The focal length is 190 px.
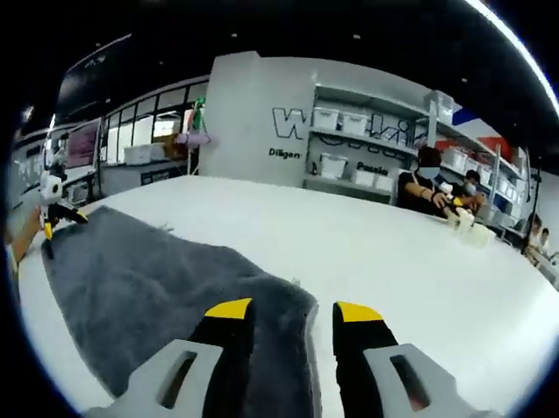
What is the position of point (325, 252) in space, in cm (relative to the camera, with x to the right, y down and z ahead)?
(9.7, 9.3, 38.0)

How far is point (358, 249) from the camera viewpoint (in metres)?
0.405

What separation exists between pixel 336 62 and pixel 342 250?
298.0 centimetres

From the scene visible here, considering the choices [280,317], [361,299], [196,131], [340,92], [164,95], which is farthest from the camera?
[164,95]

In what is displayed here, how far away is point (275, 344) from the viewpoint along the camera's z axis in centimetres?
15.8

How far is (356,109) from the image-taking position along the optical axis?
2.225 metres

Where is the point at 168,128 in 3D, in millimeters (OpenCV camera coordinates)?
(-2543, -1865, 3418)

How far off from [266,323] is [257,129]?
109.20 inches

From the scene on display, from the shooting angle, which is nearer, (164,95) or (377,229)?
(377,229)

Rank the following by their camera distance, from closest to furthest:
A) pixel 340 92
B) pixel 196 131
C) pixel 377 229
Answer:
pixel 377 229, pixel 340 92, pixel 196 131

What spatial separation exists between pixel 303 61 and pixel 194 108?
1.764m

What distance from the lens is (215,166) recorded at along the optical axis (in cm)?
276.1

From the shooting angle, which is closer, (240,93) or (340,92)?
(340,92)

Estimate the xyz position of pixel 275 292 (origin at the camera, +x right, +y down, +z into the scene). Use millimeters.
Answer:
(-5, 103, 213)

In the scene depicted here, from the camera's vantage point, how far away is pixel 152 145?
6.592 ft

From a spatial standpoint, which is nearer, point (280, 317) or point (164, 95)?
point (280, 317)

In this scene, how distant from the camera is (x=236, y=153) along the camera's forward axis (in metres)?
2.704

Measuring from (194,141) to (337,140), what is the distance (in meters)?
1.967

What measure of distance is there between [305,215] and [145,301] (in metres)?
0.521

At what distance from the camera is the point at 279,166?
2.732 m

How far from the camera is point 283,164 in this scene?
2.714 m

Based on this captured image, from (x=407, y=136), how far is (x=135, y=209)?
3148 millimetres

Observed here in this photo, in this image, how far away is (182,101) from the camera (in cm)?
318.3
